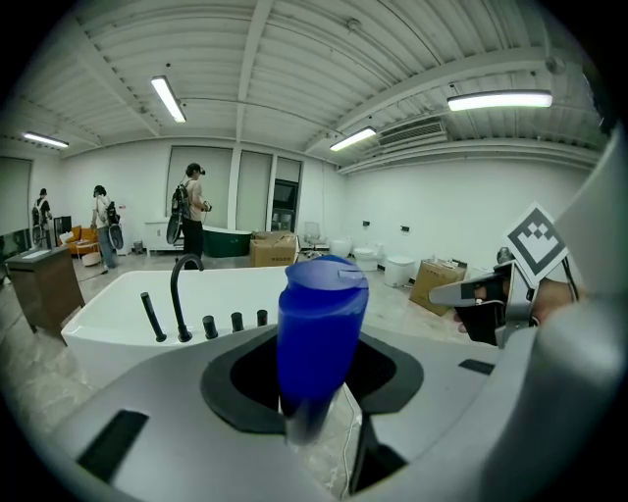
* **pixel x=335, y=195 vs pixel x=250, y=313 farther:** Pixel x=335, y=195
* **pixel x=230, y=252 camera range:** 293 cm
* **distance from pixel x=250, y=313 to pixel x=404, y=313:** 186 cm
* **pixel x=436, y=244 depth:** 225 cm
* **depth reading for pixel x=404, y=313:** 165 cm
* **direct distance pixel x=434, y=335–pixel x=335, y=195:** 416 cm
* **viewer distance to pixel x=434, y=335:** 123 cm
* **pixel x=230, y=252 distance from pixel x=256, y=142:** 264 cm
